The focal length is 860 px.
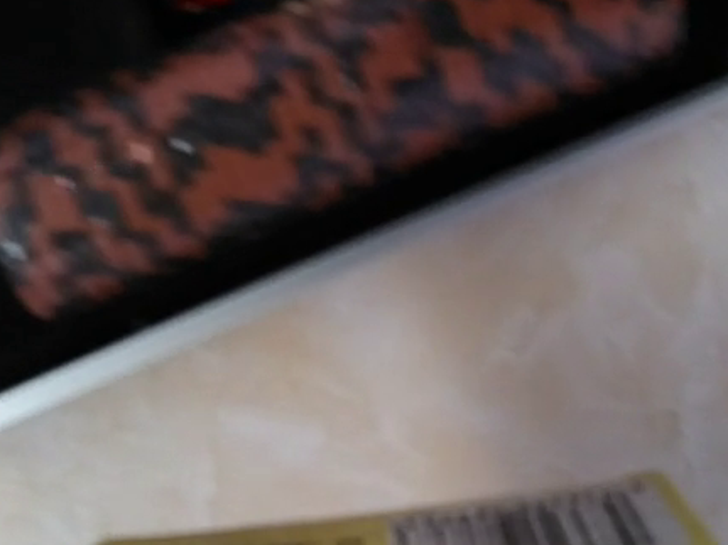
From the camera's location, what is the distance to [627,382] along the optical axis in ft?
0.68

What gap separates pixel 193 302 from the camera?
0.16 m

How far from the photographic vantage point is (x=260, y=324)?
0.640 feet

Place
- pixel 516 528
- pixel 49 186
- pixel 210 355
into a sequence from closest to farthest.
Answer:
pixel 516 528, pixel 49 186, pixel 210 355

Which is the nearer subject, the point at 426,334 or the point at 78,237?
the point at 78,237

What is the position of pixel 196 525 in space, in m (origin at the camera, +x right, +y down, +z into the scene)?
(-0.039, 0.059, 0.196)

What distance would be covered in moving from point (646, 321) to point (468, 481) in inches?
2.31

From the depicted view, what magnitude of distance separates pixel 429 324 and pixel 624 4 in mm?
84

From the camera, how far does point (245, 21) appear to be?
156mm

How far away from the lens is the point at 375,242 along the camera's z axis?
0.16 metres

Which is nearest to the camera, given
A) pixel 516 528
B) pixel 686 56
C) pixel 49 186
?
pixel 516 528

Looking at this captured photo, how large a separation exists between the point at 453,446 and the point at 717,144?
0.10 meters

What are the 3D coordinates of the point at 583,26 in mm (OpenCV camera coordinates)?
(41, -46, 155)

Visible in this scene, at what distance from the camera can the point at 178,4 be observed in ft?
0.56

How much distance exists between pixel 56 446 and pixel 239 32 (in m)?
0.10

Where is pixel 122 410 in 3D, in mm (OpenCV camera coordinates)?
(-55, 32, 193)

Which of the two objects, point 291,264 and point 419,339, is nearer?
point 291,264

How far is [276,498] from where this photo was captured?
19.8 cm

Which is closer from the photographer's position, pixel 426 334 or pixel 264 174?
pixel 264 174

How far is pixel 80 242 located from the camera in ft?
0.48

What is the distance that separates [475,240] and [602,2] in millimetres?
65

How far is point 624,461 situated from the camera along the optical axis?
20.8 centimetres

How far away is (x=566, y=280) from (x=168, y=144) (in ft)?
0.34
